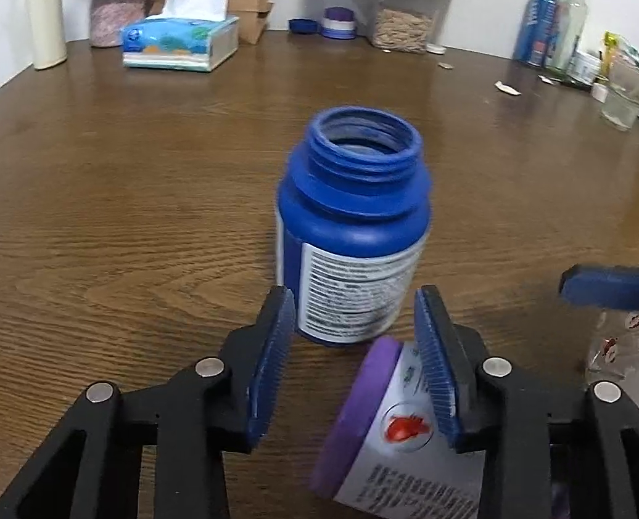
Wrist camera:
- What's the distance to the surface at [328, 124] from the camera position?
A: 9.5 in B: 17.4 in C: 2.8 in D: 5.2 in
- D
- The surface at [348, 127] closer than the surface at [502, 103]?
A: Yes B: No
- A
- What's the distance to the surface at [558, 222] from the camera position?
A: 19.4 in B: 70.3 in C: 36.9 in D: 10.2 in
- D
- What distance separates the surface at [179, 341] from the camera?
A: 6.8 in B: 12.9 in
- A
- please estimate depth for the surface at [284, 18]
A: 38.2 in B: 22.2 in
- B
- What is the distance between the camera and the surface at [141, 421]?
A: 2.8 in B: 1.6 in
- A
